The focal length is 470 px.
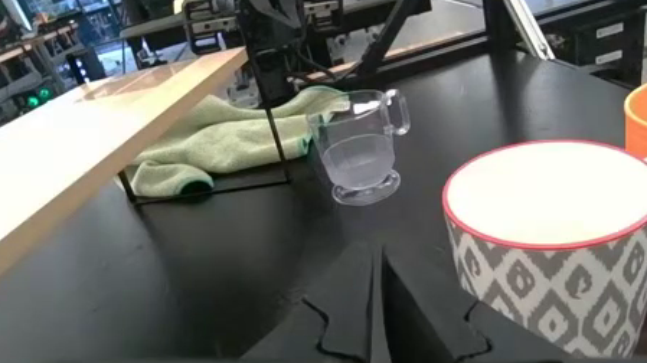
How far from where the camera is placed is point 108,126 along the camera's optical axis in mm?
322

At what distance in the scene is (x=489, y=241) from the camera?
17.0 cm

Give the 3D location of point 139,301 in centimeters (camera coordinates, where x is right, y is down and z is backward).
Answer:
(-15.2, 10.0, -38.7)

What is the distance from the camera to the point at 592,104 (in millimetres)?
466

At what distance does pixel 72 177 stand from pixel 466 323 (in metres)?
0.234

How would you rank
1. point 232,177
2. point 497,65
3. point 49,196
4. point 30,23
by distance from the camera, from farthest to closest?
1. point 30,23
2. point 497,65
3. point 232,177
4. point 49,196

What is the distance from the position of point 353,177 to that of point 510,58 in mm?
376

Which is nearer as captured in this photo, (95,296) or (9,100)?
(95,296)

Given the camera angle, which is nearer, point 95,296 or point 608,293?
point 608,293

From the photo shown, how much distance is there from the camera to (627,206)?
0.169 metres

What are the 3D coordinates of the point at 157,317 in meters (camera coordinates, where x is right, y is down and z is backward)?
(-0.127, 0.105, -0.361)

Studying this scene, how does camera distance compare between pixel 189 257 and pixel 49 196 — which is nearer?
pixel 49 196

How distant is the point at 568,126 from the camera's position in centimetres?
44.2

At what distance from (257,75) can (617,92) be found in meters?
0.376

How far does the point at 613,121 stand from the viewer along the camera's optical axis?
0.425 metres

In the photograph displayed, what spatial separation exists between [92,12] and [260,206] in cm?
481.4

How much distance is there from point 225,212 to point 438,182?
217mm

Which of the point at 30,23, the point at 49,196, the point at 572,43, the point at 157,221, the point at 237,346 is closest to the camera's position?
the point at 49,196

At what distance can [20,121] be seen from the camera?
42.6 cm

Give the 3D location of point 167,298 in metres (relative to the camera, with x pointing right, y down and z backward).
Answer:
(-0.125, 0.095, -0.378)

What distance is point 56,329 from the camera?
1.260 feet

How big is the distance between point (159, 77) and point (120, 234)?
0.181 m

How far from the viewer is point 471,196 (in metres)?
0.197
